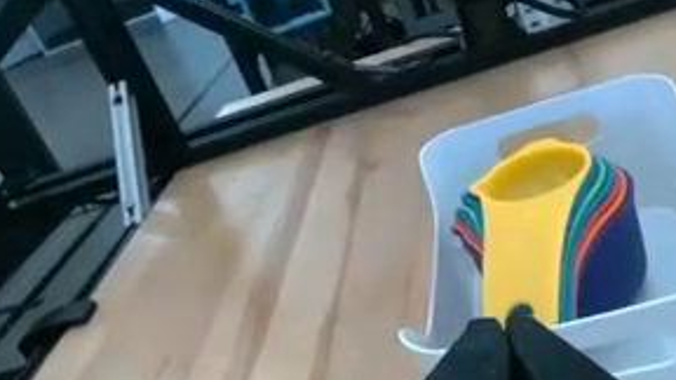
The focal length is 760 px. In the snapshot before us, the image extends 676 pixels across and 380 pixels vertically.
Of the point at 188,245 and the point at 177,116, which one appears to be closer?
the point at 188,245

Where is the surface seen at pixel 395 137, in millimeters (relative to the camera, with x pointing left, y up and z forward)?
(-52, 46, 666)

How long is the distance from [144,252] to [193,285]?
0.11m

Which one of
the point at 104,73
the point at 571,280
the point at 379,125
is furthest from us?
the point at 104,73

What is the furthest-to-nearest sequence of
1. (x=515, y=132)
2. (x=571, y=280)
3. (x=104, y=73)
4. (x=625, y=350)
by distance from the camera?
(x=104, y=73), (x=515, y=132), (x=571, y=280), (x=625, y=350)

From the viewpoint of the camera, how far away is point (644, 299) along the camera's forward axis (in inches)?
13.69

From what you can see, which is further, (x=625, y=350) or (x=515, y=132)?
(x=515, y=132)

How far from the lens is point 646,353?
0.24 metres

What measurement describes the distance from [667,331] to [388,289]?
9.13 inches

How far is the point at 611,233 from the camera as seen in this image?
314 mm

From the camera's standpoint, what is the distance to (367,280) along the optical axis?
18.76 inches

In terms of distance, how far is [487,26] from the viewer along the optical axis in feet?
2.39

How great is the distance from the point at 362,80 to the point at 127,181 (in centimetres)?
24.4

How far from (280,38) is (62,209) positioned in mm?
286

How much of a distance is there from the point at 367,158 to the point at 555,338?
55.8 cm

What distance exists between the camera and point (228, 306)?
519 millimetres

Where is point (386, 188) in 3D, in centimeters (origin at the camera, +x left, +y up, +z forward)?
(-3.8, 0.0, 58.3)

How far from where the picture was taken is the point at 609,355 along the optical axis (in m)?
0.25

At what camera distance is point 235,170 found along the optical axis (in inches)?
29.50

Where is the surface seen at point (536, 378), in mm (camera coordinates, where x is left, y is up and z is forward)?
(-22, -21, 81)

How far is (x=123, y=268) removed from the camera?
64.2 cm

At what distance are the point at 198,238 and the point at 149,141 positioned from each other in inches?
7.66
